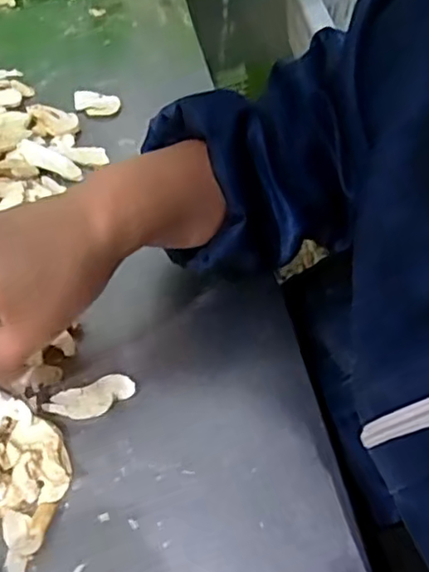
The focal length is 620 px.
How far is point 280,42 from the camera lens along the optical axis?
1.178 m

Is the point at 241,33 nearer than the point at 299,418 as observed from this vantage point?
No

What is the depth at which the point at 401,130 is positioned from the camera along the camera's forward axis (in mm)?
291

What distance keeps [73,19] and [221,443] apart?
48.5cm

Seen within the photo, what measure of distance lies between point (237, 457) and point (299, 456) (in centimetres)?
3.8

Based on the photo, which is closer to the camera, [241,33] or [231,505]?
[231,505]

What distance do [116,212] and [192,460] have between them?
15.8cm

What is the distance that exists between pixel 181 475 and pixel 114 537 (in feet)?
0.169

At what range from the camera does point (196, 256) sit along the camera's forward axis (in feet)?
1.326

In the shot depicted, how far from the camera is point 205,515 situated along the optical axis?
1.179ft

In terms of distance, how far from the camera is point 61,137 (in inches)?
20.64

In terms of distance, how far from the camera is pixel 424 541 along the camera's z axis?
280 mm

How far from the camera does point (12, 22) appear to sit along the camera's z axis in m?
0.644

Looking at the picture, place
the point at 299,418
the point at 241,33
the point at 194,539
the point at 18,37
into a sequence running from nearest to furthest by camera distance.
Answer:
1. the point at 194,539
2. the point at 299,418
3. the point at 18,37
4. the point at 241,33

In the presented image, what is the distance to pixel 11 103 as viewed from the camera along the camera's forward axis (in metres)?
0.549

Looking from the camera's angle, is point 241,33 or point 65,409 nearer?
point 65,409

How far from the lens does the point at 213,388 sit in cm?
40.4

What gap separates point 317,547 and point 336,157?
0.739ft

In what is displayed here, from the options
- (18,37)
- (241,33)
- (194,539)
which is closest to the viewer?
(194,539)

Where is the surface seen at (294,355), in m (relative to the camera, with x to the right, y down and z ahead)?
(0.053, 0.046, 0.420)

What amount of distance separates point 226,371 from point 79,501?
12.3 centimetres

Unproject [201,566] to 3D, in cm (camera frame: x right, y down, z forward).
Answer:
(-0.8, 15.3, 34.3)

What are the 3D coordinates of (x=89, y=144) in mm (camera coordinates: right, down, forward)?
(-109, -123, 526)
